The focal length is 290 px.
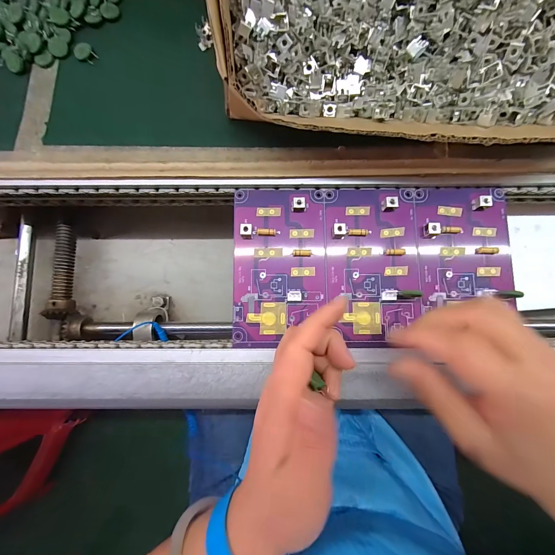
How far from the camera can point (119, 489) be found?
113.3 centimetres

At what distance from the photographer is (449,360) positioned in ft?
0.537

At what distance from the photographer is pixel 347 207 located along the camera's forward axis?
0.272m

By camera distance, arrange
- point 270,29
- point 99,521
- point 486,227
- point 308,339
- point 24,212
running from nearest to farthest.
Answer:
1. point 308,339
2. point 270,29
3. point 486,227
4. point 24,212
5. point 99,521

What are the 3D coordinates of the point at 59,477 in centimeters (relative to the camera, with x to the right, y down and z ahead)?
(-76.4, 70.3, 103.0)

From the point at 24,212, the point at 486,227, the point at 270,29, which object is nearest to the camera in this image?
the point at 270,29

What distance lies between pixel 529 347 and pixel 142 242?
0.381 m

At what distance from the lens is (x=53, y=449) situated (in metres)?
0.896

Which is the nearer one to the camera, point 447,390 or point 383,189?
point 447,390

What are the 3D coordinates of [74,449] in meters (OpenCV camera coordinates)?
(-0.711, 0.605, 1.029)

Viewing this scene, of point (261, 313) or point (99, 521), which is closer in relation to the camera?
point (261, 313)

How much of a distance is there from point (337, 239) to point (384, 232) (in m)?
0.044

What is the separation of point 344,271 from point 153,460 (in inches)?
52.30

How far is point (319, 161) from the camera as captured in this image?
26.1 cm

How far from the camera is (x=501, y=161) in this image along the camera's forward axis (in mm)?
263

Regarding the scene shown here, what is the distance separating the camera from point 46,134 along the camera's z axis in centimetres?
26.9

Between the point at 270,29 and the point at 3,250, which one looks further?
the point at 3,250

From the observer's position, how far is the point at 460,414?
173 millimetres

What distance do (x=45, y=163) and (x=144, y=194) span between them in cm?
8.6

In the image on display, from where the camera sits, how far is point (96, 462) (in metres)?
1.085

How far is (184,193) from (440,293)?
25.3 cm

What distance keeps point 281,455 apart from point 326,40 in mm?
300

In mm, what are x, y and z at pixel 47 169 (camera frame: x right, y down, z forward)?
(-209, -98, 266)
